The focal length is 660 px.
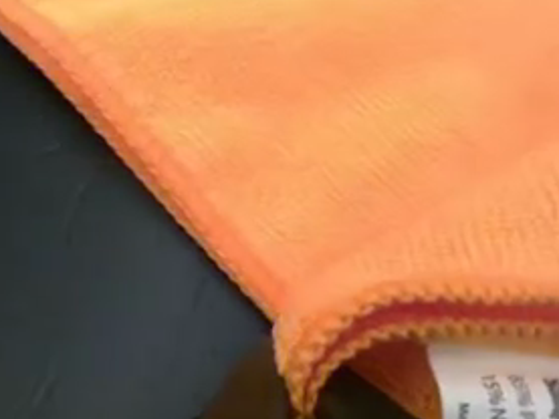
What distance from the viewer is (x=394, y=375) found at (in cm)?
10.6

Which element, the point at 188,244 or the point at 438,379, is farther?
the point at 188,244

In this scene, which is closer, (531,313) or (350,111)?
(531,313)

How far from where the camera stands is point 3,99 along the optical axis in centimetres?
14.8

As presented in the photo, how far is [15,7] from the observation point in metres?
0.153

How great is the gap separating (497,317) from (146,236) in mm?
71

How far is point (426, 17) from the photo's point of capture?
0.529 feet

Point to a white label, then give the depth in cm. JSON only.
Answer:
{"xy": [511, 411], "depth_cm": 10.5}

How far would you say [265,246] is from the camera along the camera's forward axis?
131 mm

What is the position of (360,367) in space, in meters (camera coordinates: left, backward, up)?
(-0.013, -0.105, -0.026)

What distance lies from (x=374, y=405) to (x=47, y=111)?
10.5cm

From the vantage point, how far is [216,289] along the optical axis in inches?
5.25

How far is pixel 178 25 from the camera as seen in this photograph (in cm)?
15.4

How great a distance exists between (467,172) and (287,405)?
8.0 cm

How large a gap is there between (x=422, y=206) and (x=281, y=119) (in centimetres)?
3.6

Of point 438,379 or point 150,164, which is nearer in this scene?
point 438,379

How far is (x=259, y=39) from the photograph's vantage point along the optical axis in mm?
154

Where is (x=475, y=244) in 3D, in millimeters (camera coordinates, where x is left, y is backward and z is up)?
(-33, -114, -6)
